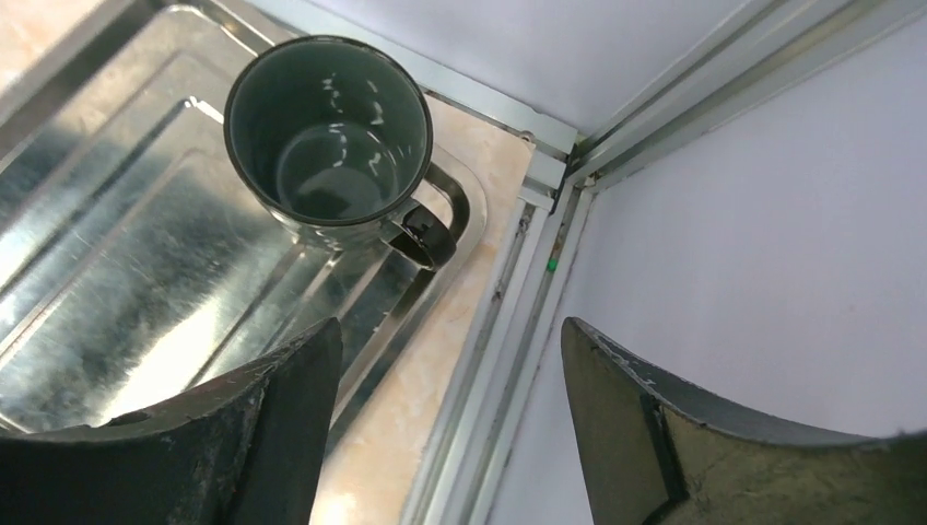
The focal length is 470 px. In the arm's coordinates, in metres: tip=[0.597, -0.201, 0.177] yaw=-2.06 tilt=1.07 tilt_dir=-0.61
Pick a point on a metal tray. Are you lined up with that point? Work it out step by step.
Metal tray: pixel (159, 279)
Where the gripper would land if lowered vertically: (402, 342)
Error right in the image ≈ -0.139 m
Error up in the image ≈ 0.034 m
Image right, in the arm's axes = (cos(yaw), sin(yaw)) = (cos(-2.06), sin(-2.06)) = (-0.470, -0.883)
Image up, in the arm's axes = (-sin(yaw), cos(yaw)) = (0.883, -0.470)
Move = error right · image right + error up · image up = -0.139 · (-0.470, -0.883) + 0.034 · (0.883, -0.470) = (0.095, 0.107) m
Goal = tip + move = (0.597, -0.201) + (0.095, 0.107) = (0.692, -0.094) m
Distance to move = √(0.095² + 0.107²) = 0.143 m
Lined up (within 0.02 m)? 0.143 ≥ 0.02, so no
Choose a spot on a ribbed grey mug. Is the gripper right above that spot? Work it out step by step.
Ribbed grey mug: pixel (326, 128)
Where the gripper would land if lowered vertically: (402, 342)
Error right in the image ≈ -0.050 m
Error up in the image ≈ 0.120 m
Image right, in the arm's axes = (cos(yaw), sin(yaw)) = (cos(-2.06), sin(-2.06)) = (-0.470, -0.883)
Image up, in the arm's axes = (-sin(yaw), cos(yaw)) = (0.883, -0.470)
Move = error right · image right + error up · image up = -0.050 · (-0.470, -0.883) + 0.120 · (0.883, -0.470) = (0.129, -0.012) m
Goal = tip + move = (0.597, -0.201) + (0.129, -0.012) = (0.726, -0.213) m
Distance to move = √(0.129² + (-0.012)²) = 0.130 m
Lined up (within 0.02 m)? 0.130 ≥ 0.02, so no
